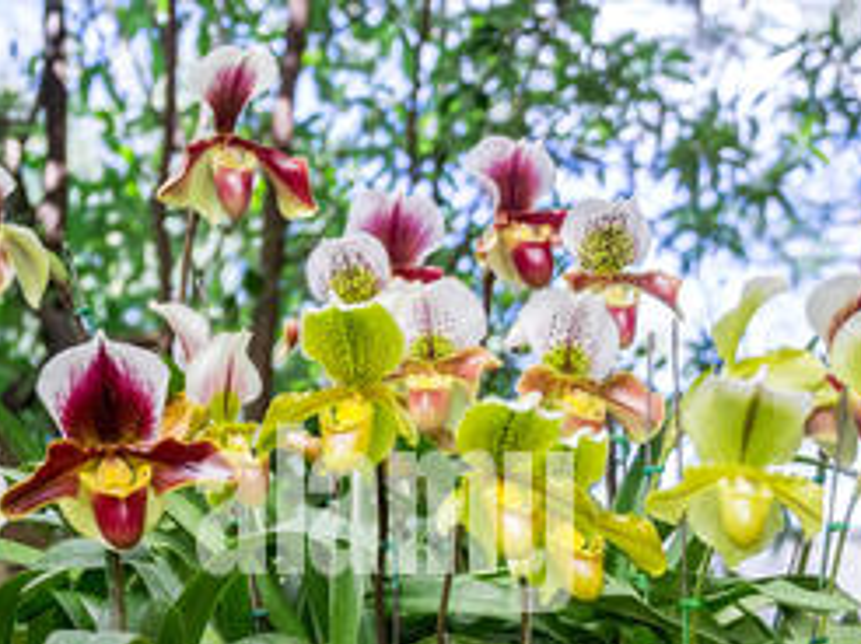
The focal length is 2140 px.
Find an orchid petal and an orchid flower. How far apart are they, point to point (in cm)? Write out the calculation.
Orchid petal: at (106, 393), depth ≈ 97.7 cm
Orchid flower: at (110, 446), depth ≈ 97.9 cm
Gap across the image ≈ 2.4 cm
Depth gap = 97.9 − 97.7 = 0.2 cm
Distance = √(gap across the image² + depth gap²) = √(2.4² + 0.2²) = 2.4 cm
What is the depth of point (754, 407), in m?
0.977
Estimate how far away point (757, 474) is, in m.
0.989
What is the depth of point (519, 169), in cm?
116.4
